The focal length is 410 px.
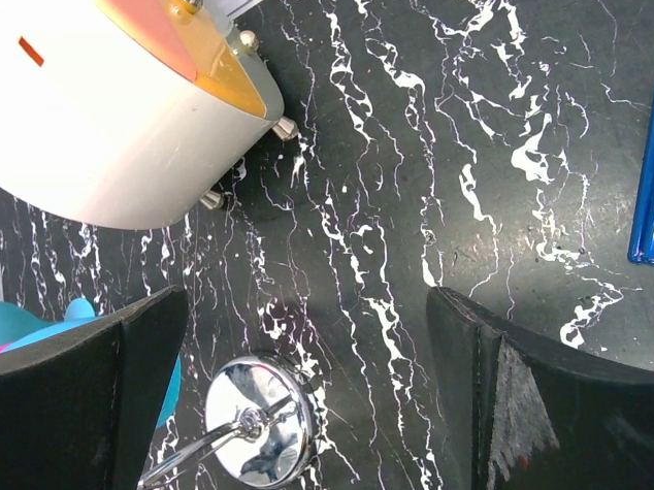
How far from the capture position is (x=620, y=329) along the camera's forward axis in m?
0.307

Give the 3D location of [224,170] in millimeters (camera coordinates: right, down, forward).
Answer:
(-103, -74, 406)

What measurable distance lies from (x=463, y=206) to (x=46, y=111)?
1.093 feet

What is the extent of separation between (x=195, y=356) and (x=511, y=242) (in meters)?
0.386

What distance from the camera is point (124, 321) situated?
0.102 m

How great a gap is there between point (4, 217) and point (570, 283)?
35.02 inches

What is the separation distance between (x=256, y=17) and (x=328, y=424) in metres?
0.473

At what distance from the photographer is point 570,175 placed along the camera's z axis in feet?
1.073

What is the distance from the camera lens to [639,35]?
12.23 inches

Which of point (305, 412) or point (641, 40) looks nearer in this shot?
point (641, 40)

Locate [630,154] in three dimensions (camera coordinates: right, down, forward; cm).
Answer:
(23.4, -7.0, 30.9)

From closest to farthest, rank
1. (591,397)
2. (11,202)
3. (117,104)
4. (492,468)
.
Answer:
1. (591,397)
2. (492,468)
3. (117,104)
4. (11,202)

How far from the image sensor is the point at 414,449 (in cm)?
37.5

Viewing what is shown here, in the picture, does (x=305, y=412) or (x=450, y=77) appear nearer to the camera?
(x=450, y=77)

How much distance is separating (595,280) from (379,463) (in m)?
0.256

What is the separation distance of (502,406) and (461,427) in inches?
1.16

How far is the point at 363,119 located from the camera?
415 millimetres

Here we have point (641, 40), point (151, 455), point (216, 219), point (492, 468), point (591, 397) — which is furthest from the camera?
point (151, 455)

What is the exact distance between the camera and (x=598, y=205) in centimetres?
31.7

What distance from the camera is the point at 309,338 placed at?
0.431m

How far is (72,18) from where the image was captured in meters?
0.248

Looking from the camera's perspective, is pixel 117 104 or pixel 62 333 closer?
pixel 62 333

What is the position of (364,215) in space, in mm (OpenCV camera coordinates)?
(38, -30, 409)
